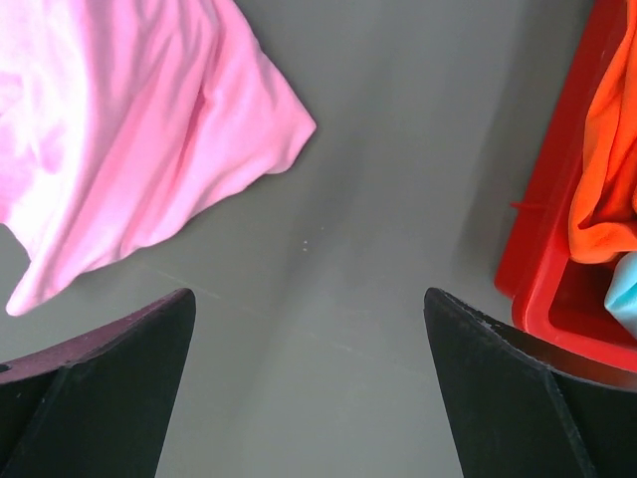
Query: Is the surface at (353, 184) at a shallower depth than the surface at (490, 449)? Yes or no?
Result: no
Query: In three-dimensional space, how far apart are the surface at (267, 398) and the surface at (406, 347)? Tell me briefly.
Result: Approximately 0.110 metres.
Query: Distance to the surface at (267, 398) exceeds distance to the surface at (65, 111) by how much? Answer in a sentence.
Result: The gap is 0.094 metres.
